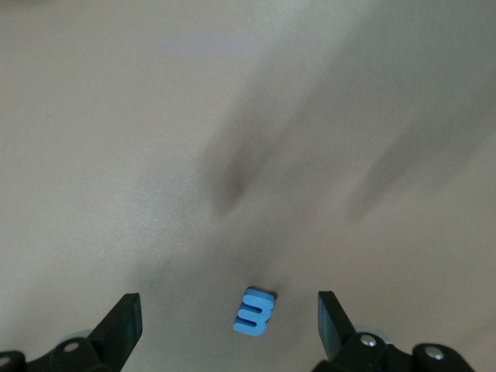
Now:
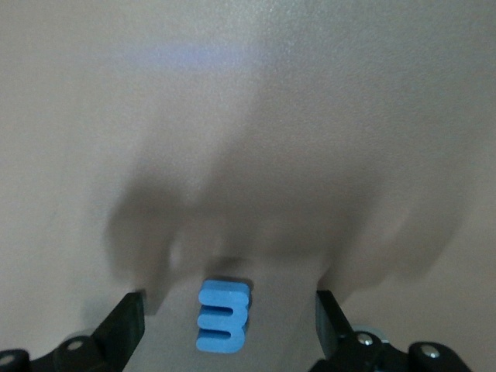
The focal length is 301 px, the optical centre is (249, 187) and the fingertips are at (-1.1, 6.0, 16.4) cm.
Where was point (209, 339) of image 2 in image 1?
[243, 325]
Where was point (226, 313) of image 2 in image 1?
[257, 311]
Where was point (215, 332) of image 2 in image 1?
[247, 321]
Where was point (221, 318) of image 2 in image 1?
[253, 313]
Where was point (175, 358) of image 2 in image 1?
[218, 332]
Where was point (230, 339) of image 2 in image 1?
[256, 327]
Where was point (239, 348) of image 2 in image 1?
[261, 333]
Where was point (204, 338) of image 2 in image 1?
[239, 323]
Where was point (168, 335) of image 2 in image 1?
[215, 318]
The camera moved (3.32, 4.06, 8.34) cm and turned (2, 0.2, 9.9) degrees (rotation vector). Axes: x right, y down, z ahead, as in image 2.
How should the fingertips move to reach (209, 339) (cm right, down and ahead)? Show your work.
In image 1: (243, 325)
Lens distortion: small
With the camera's turn undone = (243, 325) rotated by (-2, -0.2, -9.9) degrees = (267, 337)
Parallax in x = 267 - 209 = 58 px
Pixels from centre = 267 - 249 = 18 px
Depth = (focal length · move right - pixels from centre · move ahead) / parallax = (301 · 3.32 - 18 · 8.34) / 58 = (999.32 - 150.12) / 58 = 849.2 / 58 = 14.6 cm
Right of the camera = (x - centre x) · depth / focal length = (209 - 249) · 14.6 / 301 = -1.9 cm
Down from the camera = (y - centre y) · depth / focal length = (339 - 187) · 14.6 / 301 = 7.4 cm
Offset = (right, down, depth) - fingertips = (-1.9, 7.4, 14.6) - (-1.1, 6.0, 16.4) = (-0.8, 1.4, -1.8) cm
Between the fingers? maybe
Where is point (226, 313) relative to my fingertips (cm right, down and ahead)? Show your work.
In image 1: (257, 311)
Lens distortion: small
With the camera's turn undone = (257, 311) rotated by (-2, -0.2, -9.9) degrees = (278, 320)
Parallax in x = 278 - 226 = 52 px
Pixels from centre = 278 - 249 = 29 px
Depth = (focal length · move right - pixels from centre · move ahead) / parallax = (301 · 3.32 - 29 · 8.34) / 52 = (999.32 - 241.86) / 52 = 757.46 / 52 = 14.6 cm
Right of the camera = (x - centre x) · depth / focal length = (226 - 249) · 14.6 / 301 = -1.1 cm
Down from the camera = (y - centre y) · depth / focal length = (313 - 187) · 14.6 / 301 = 6.1 cm
Offset = (right, down, depth) - fingertips = (-1.1, 6.1, 14.6) - (-1.1, 6.0, 16.4) = (0.0, 0.1, -1.8) cm
Between the fingers? yes
